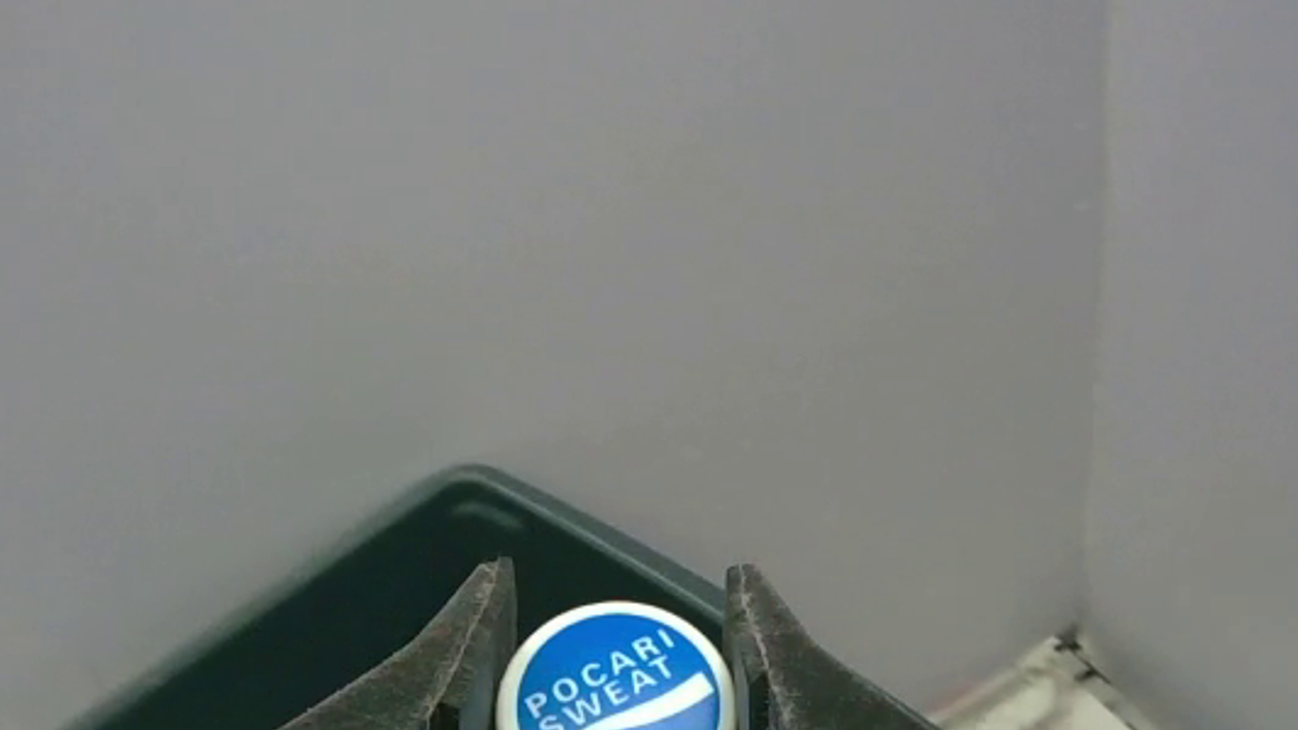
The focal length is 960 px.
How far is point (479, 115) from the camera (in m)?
0.356
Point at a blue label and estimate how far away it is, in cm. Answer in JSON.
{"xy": [618, 697], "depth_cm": 11.2}
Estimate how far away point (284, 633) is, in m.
0.386
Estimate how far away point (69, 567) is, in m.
0.373
